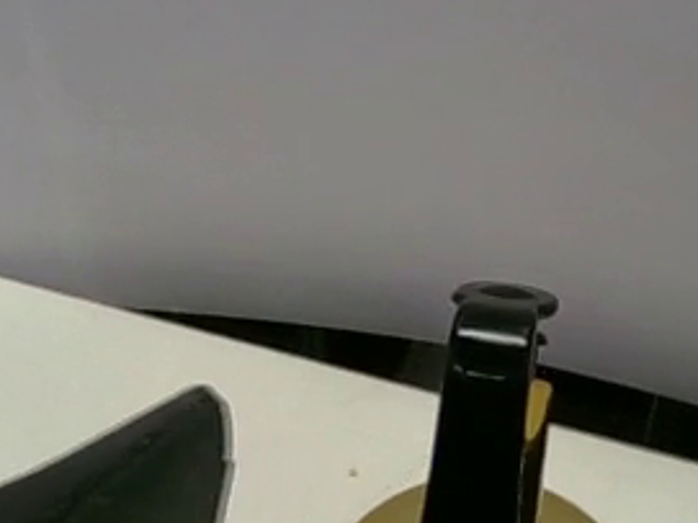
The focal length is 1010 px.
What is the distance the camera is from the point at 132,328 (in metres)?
0.525

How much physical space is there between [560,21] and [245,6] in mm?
132

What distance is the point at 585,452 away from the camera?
44.5 centimetres

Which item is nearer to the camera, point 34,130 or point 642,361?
point 642,361

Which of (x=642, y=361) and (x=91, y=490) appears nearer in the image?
(x=91, y=490)

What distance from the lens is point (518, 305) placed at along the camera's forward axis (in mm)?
86

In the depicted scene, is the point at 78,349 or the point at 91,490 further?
the point at 78,349

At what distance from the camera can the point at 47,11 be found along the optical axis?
47.1cm

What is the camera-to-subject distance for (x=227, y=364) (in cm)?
50.2

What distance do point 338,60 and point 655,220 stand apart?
14.9 cm

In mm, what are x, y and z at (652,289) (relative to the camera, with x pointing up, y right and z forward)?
(-13, 137, 442)

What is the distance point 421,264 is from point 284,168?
3.06 inches

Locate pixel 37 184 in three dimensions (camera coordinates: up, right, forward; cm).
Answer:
(3.8, -15.5, 54.4)

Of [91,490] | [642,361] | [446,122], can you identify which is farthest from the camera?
[642,361]

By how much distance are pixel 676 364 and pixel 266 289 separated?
0.213 meters

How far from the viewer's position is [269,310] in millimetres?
547

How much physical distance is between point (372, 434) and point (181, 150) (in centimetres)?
16.1

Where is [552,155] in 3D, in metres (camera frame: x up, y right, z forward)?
(0.044, 0.085, 0.417)

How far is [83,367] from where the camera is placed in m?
0.507

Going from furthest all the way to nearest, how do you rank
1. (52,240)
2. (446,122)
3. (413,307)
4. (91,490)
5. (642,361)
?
(52,240), (413,307), (642,361), (446,122), (91,490)

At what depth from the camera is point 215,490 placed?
14.7cm

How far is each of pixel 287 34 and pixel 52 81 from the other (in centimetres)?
12.8

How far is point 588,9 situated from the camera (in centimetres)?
36.7
